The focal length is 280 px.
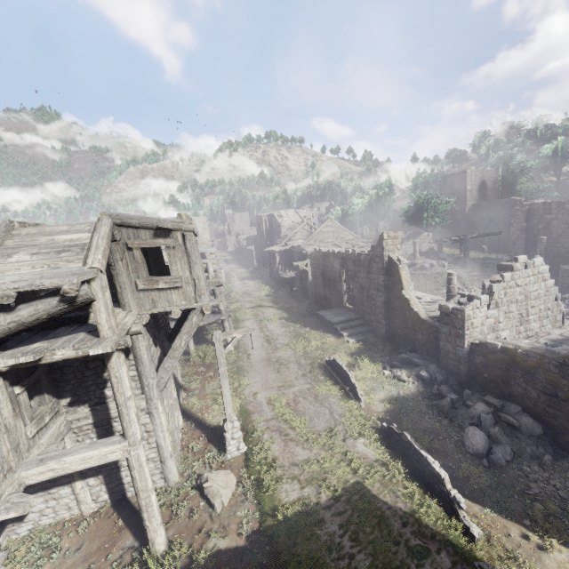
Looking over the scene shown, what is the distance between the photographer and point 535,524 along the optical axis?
8016 millimetres

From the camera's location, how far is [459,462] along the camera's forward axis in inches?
388

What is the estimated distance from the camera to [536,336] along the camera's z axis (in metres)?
14.6

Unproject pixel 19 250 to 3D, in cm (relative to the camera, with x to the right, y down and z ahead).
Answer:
(-646, -83, 693)

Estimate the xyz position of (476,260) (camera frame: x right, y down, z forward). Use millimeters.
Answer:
(22559, -2865, 33344)

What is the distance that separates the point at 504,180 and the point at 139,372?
168ft

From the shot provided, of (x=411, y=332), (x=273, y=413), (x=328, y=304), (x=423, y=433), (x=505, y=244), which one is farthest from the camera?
(x=505, y=244)

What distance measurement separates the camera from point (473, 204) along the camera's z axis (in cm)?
3894

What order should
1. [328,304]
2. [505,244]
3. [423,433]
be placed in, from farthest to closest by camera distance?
[505,244]
[328,304]
[423,433]

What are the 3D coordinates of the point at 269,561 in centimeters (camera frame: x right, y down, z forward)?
(-40, 747, 767)

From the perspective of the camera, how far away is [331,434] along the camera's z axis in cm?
1104

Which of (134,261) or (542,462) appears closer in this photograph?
(134,261)

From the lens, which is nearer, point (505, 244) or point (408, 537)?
point (408, 537)

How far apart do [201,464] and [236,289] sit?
28.9 metres

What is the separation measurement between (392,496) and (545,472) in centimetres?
527

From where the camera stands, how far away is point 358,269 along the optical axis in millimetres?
20516

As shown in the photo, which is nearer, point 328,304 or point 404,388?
point 404,388

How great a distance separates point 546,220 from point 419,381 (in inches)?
926

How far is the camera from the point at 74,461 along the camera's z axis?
22.5 ft

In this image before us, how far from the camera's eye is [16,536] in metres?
8.77

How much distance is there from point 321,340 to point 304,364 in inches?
143

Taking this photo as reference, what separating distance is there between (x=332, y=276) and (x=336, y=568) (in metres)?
19.2

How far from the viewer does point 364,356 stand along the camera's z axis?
16.8 m
